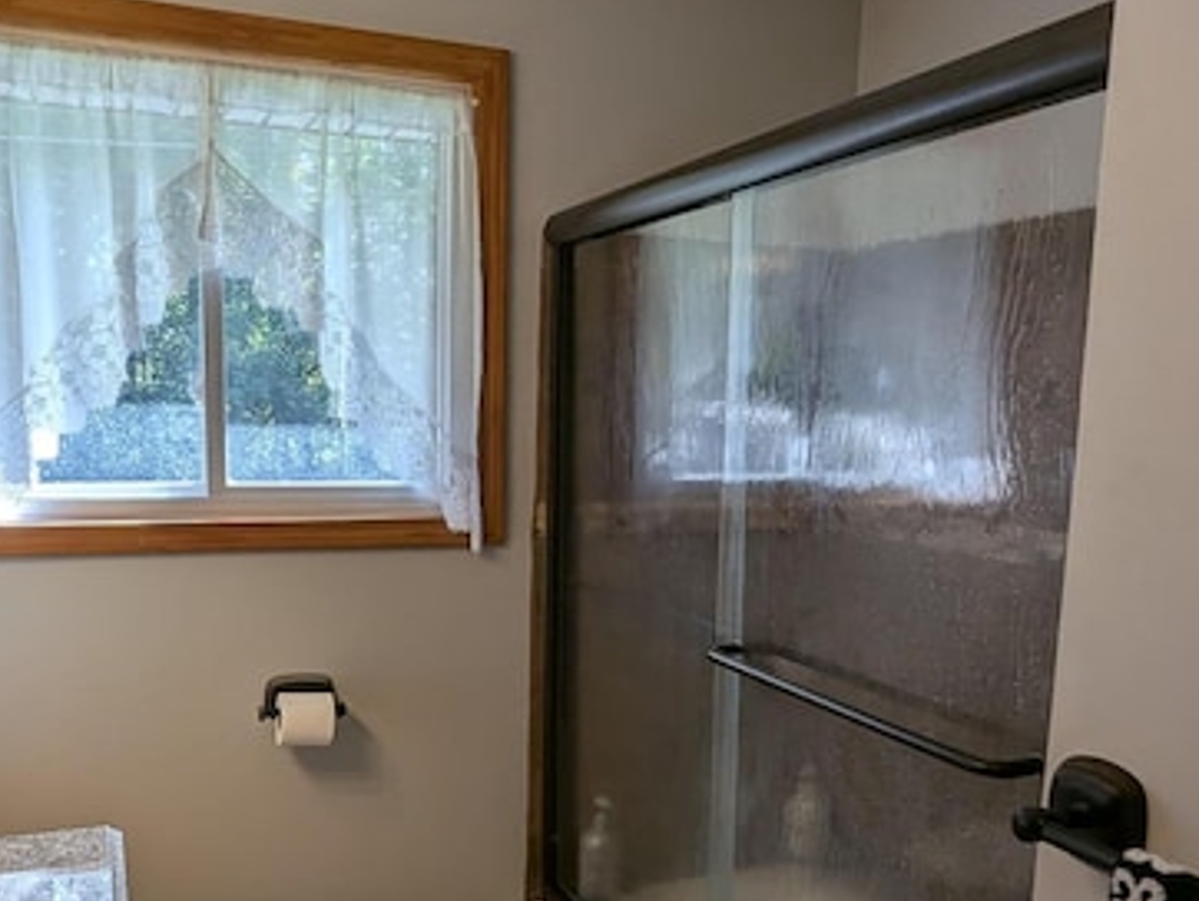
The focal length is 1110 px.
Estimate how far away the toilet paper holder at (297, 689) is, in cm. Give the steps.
Edges: (258, 704), (346, 704)
Actual size: about 17.4 cm
Apparent size = 346 - 258 = 88 px
Depth = focal length * actual size / apparent size = 1110 * 17.4 / 88 = 219.5 cm
